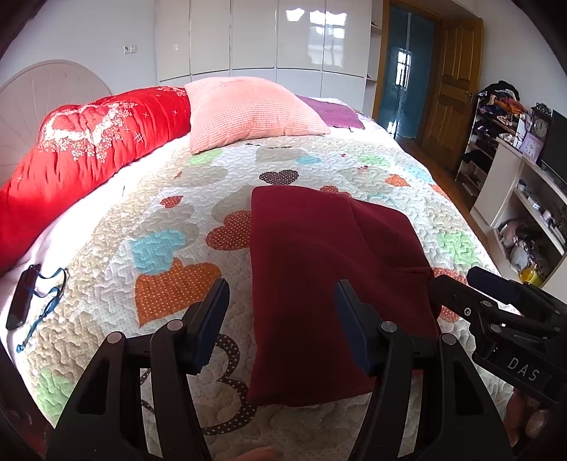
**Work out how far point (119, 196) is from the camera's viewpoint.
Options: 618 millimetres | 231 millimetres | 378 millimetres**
378 millimetres

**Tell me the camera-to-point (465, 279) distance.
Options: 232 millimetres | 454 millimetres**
232 millimetres

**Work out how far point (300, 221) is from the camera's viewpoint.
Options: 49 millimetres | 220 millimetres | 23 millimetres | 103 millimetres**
220 millimetres

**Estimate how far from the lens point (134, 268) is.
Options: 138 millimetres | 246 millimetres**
246 millimetres

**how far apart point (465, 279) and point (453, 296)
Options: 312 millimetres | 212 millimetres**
212 millimetres

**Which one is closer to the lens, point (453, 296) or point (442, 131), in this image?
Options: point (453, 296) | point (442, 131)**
point (453, 296)

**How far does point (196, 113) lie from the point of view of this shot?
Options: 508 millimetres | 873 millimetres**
508 millimetres

